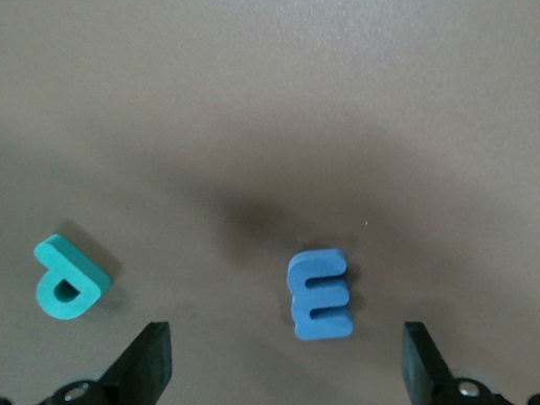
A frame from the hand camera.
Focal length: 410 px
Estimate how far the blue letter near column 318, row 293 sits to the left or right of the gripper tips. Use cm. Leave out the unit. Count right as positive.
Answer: 1.3
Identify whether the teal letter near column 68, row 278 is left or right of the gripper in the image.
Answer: left
